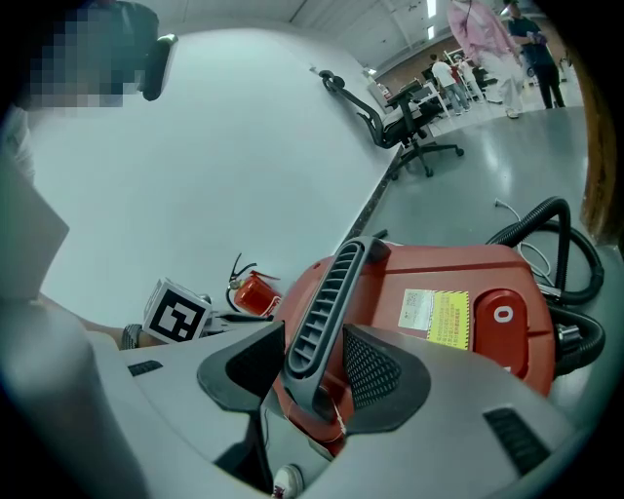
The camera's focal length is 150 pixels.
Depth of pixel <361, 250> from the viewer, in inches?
around 4.5 in
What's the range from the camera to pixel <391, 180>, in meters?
around 1.280 m
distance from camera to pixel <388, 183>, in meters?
around 1.265 m
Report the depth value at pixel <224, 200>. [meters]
around 0.525 m
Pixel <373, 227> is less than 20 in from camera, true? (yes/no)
no
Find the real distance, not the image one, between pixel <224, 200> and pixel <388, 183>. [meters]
around 1.382 m
